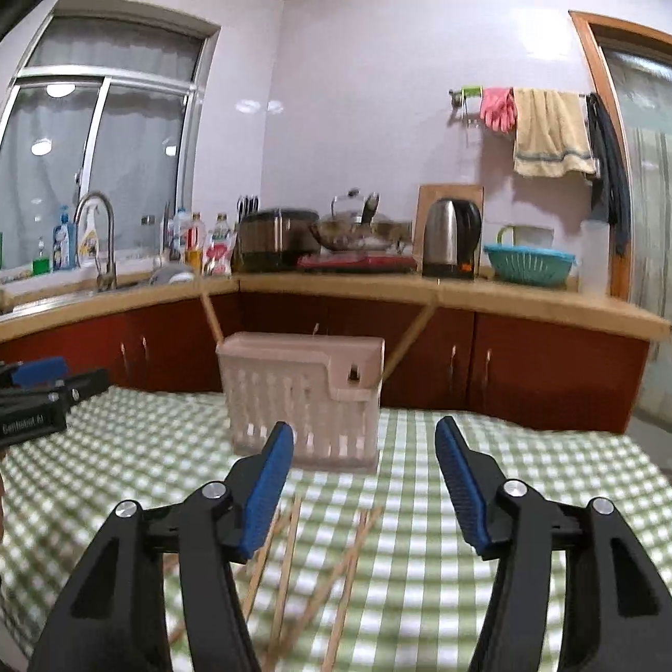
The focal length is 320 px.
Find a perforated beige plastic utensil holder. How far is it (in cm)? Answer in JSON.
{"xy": [299, 381], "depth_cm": 32.2}
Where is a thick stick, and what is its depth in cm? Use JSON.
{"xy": [353, 563], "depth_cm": 22.7}
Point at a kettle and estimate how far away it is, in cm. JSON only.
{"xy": [454, 220], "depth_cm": 77.7}
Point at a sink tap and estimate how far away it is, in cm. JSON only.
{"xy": [106, 280], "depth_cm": 87.4}
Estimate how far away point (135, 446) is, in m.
0.356
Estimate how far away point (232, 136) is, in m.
1.328
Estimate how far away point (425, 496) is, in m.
0.315
